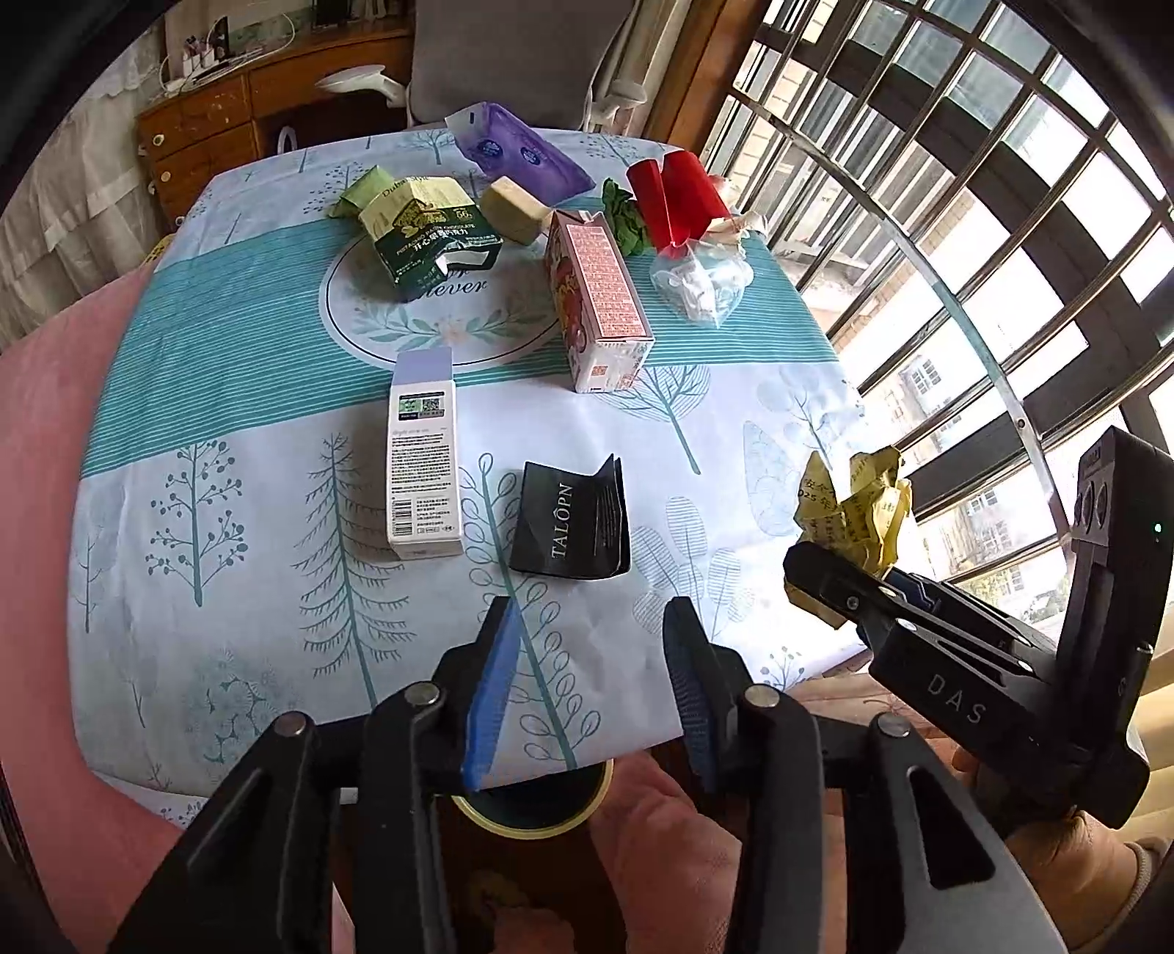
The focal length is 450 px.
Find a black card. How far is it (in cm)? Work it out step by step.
Pixel: (573, 525)
Edges: (516, 524), (627, 516)
Size in pixels = √((627 - 516)² + (524 - 516)²) = 111 px
Physical size ≈ 5.7 cm
Distance from the camera = focal length × physical size / size in pixels = 450 × 5.7 / 111 = 23.1 cm
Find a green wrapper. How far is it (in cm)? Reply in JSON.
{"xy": [423, 235], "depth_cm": 25.9}
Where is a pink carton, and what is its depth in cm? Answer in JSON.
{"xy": [599, 294], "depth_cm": 25.1}
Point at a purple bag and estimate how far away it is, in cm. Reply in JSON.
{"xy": [514, 151], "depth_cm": 32.7}
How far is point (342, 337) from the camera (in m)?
0.261
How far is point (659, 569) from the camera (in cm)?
24.8
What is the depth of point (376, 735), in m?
0.064
